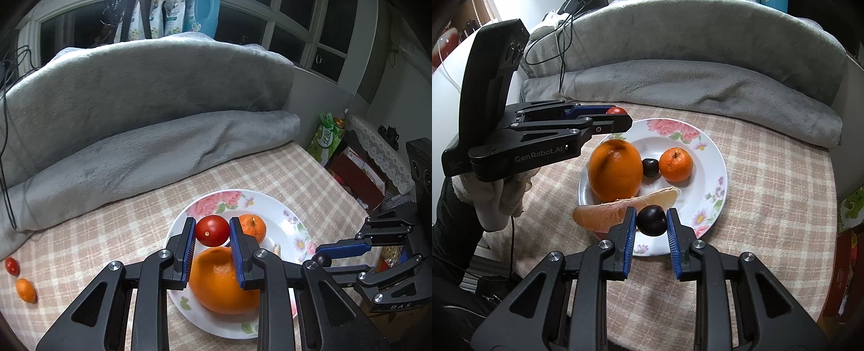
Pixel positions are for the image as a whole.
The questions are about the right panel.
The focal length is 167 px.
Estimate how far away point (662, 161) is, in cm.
19.2
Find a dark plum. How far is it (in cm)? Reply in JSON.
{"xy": [650, 167], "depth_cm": 20.4}
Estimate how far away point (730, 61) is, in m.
0.209
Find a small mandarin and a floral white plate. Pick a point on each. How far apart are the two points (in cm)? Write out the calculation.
Small mandarin: at (675, 163), depth ~ 18.2 cm
Floral white plate: at (713, 151), depth ~ 18.6 cm
Gap in the image plane ~ 4.9 cm
Depth gap = 18.6 - 18.2 = 0.4 cm
Distance = sqrt(gap in the image plane**2 + depth gap**2) = sqrt(4.9**2 + 0.4**2) = 4.9 cm
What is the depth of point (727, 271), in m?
0.063
